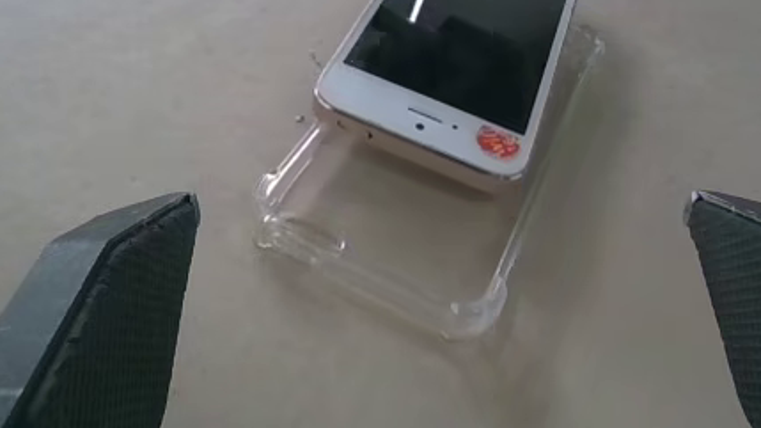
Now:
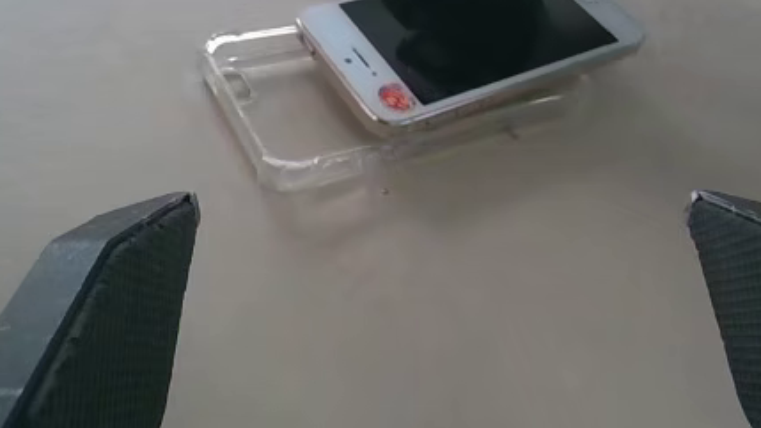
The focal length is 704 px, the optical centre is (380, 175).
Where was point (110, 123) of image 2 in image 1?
[7, 52]
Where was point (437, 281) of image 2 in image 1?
[341, 207]
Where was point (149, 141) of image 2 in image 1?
[46, 69]
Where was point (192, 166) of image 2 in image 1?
[89, 94]
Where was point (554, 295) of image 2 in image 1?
[470, 222]
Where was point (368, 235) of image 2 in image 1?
[271, 161]
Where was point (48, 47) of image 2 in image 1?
out of view
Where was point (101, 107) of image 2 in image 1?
out of view
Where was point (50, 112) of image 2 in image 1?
out of view
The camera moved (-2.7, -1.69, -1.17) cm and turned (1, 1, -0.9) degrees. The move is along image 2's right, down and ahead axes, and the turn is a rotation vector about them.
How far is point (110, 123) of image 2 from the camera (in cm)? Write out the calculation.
Same point in image 1: (7, 52)
Lens distortion: small
Without the rotation = (7, 52) rotated by (-1, -1, 0.9) degrees = (-6, 58)
Disparity in x = -6 - 110 = -116 px
Pixels from centre = -6 - 380 = -386 px
Depth = (focal length * move right - pixels from centre * move ahead) / disparity = (704 * (-2.7) - (-386) * (-1.17)) / (-116) = (-1900.8 - 451.62) / (-116) = -2352.42 / (-116) = 20.3 cm
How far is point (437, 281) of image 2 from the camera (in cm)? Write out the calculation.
Same point in image 1: (341, 207)
Lens distortion: small
Without the rotation = (341, 207) rotated by (-1, -1, 0.9) degrees = (328, 219)
Disparity in x = 328 - 437 = -109 px
Pixels from centre = 328 - 380 = -52 px
Depth = (focal length * move right - pixels from centre * move ahead) / disparity = (704 * (-2.7) - (-52) * (-1.17)) / (-109) = (-1900.8 - 60.84) / (-109) = -1961.64 / (-109) = 18.0 cm
